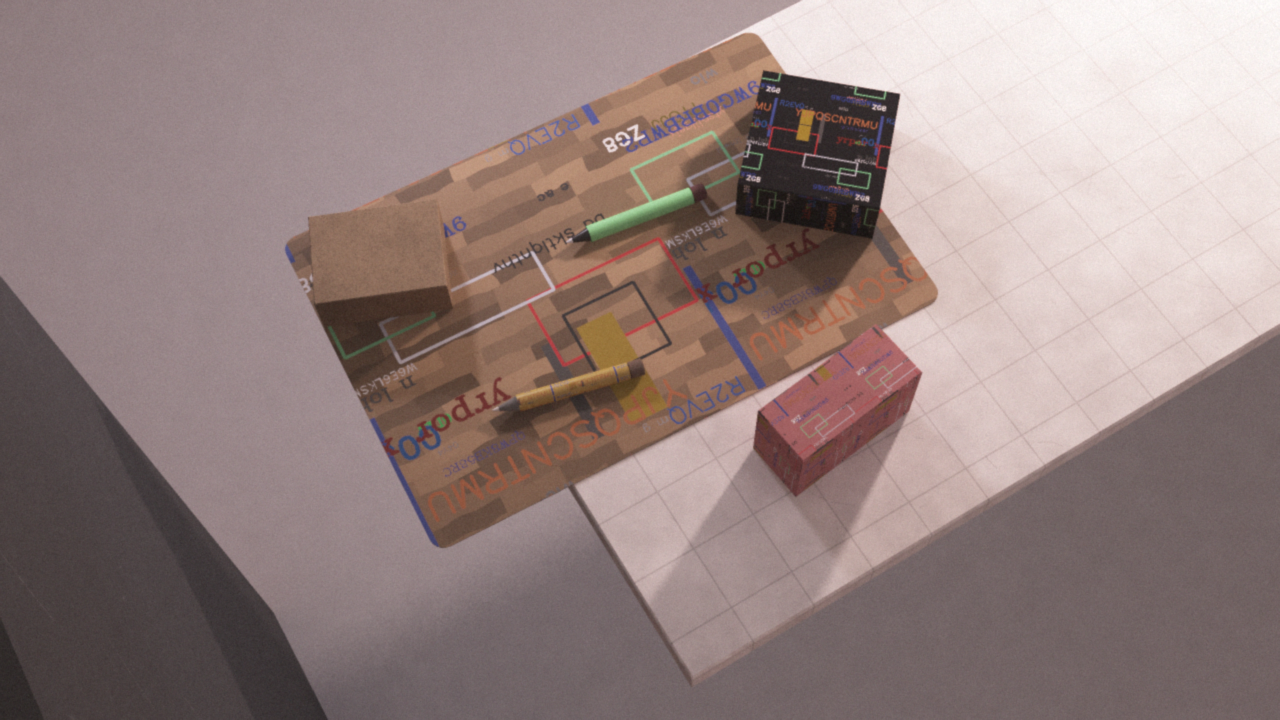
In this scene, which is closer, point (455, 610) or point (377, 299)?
point (377, 299)

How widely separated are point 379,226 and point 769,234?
34.2cm

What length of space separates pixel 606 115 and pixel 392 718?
3.001 ft

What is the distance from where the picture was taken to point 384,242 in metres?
1.331

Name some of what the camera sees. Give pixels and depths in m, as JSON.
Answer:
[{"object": "box", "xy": [379, 263], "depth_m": 1.322}]

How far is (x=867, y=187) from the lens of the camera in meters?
1.335

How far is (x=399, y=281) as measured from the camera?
4.311ft

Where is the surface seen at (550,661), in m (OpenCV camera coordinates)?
(-0.116, 0.389, 2.002)

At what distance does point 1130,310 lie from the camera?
1.340 metres

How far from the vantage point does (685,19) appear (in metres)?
2.439

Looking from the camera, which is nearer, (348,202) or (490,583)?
(490,583)

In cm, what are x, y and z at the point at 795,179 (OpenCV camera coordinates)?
(13.4, -15.6, 134.0)

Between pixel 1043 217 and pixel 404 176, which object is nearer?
pixel 1043 217

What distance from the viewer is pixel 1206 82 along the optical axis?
1.441 meters

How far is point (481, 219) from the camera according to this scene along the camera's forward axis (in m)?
1.389

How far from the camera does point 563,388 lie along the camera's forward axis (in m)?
1.300

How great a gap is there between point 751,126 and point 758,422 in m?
0.285

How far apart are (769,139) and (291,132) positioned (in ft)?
3.941
